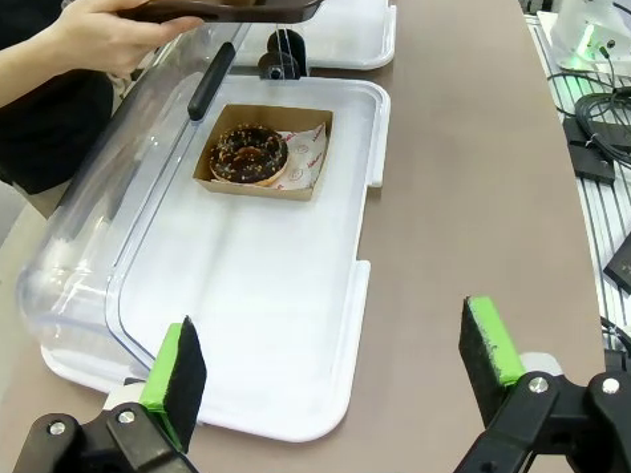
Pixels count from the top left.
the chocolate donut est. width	3.6 inches
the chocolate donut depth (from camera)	22.1 inches
